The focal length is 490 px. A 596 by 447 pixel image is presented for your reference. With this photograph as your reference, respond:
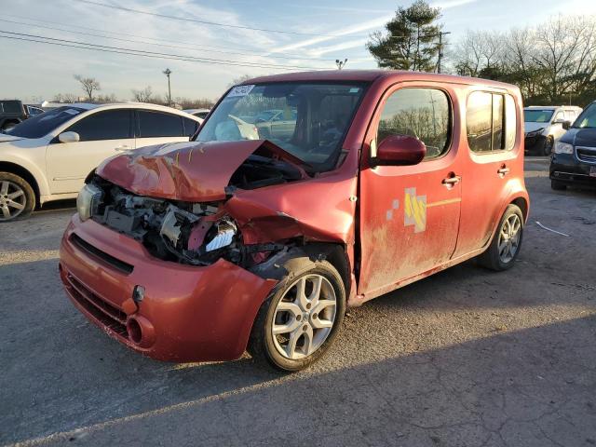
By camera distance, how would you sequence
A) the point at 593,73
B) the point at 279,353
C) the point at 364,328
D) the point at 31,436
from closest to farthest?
the point at 31,436
the point at 279,353
the point at 364,328
the point at 593,73

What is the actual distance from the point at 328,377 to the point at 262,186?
1242 millimetres

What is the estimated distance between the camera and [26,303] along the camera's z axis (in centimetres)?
396

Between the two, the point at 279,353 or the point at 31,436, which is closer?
the point at 31,436

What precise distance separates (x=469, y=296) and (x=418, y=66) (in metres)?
43.1

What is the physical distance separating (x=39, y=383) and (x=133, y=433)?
0.81m

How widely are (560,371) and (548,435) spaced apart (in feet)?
2.47

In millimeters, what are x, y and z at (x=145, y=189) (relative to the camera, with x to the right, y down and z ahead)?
(-905, -202, 2893)

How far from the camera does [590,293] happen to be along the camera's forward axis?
4496 mm

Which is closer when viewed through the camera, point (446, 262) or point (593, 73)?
point (446, 262)

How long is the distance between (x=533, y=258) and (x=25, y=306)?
16.9ft

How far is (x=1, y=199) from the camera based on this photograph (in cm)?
665

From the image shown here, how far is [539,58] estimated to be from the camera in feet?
153

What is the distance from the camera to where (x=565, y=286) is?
468cm

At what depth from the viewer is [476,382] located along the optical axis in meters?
3.00

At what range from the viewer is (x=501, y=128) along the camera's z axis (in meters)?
4.64

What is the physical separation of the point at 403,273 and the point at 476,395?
1.03 metres

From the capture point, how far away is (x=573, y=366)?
3.19 m

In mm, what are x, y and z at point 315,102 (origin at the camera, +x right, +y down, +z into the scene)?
(126, -884, 3566)

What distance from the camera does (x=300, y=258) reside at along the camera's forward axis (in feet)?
9.25

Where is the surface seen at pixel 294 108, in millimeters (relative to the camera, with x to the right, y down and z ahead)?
(-25, -869, 3674)

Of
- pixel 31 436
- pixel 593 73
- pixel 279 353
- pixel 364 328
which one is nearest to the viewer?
pixel 31 436

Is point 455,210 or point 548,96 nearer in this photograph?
point 455,210
